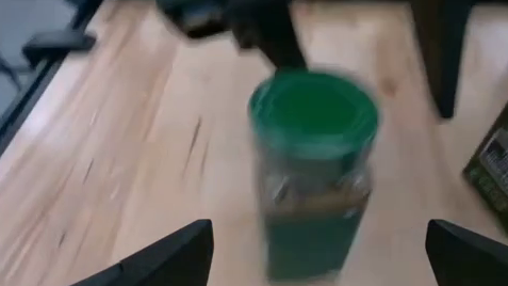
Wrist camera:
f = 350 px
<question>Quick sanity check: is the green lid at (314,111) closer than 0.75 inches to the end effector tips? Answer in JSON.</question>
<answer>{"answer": false}</answer>
